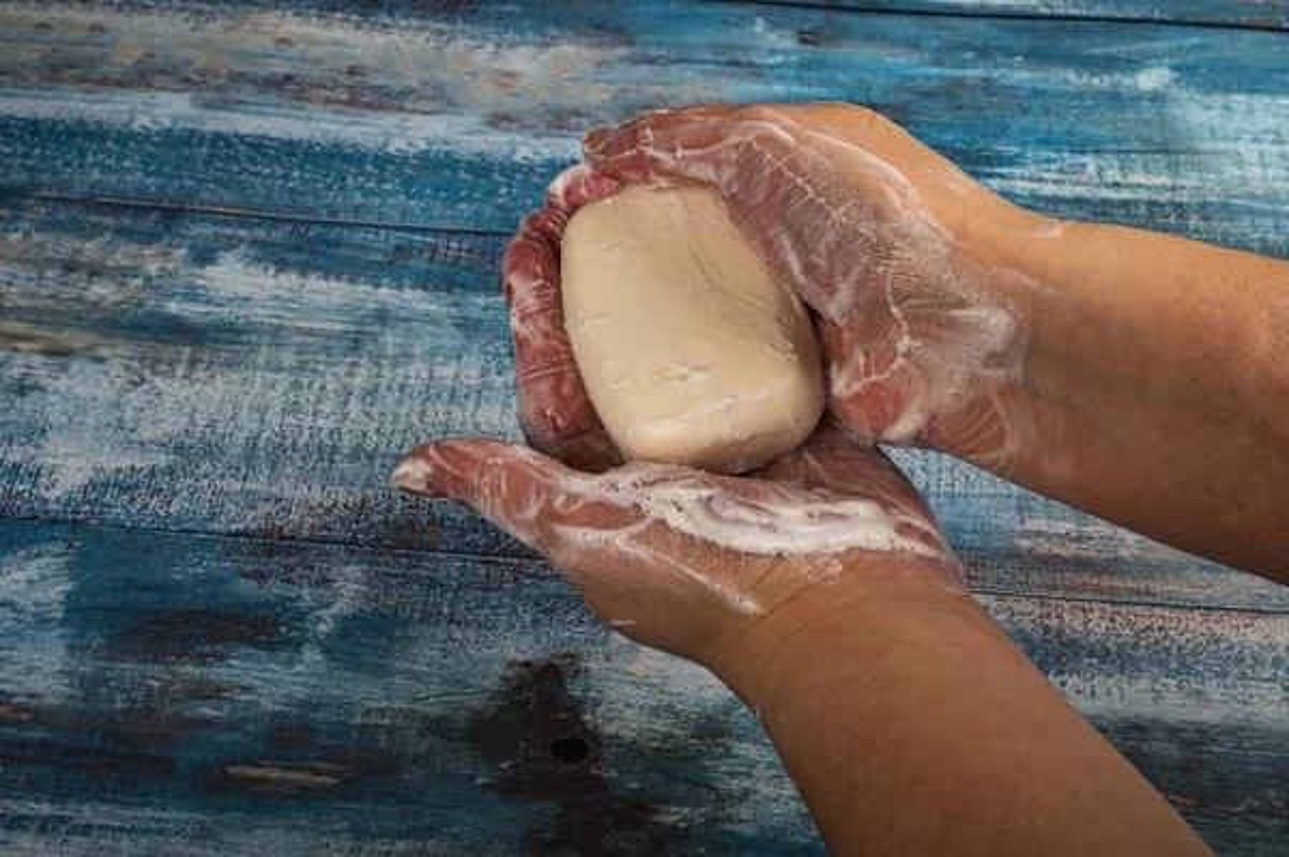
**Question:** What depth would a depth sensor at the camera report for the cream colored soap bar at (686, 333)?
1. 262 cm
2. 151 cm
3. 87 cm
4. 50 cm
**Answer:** 4. 50 cm

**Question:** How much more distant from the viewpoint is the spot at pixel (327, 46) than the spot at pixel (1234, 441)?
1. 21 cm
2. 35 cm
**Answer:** 1. 21 cm

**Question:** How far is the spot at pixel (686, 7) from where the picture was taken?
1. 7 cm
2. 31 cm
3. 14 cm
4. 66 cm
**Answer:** 4. 66 cm

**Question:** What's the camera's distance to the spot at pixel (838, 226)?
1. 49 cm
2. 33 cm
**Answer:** 1. 49 cm

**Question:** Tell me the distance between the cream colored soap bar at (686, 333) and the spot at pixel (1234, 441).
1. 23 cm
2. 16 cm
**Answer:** 2. 16 cm

